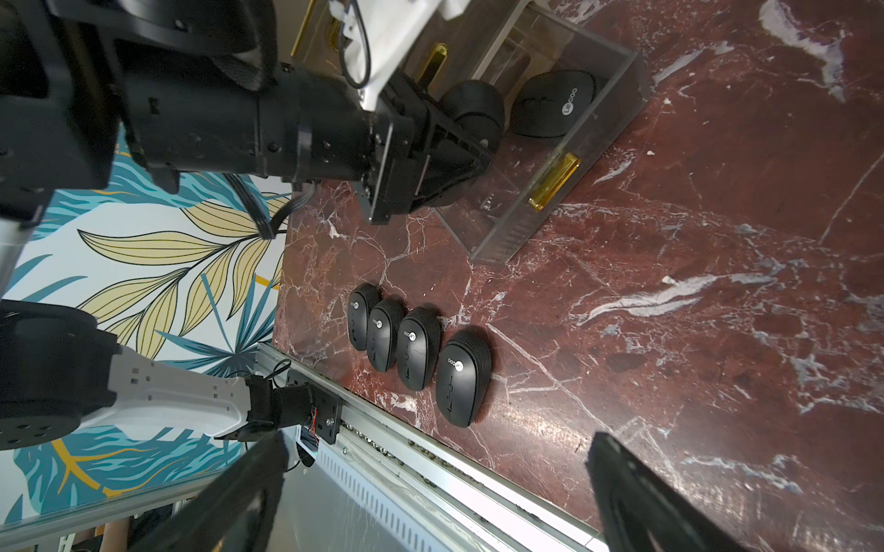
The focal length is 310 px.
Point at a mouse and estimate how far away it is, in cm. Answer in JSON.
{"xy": [464, 357], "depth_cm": 32.8}
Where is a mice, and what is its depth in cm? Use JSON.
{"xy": [557, 94], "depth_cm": 27.5}
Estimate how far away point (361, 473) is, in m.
0.459
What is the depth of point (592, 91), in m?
0.255
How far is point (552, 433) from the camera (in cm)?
29.0
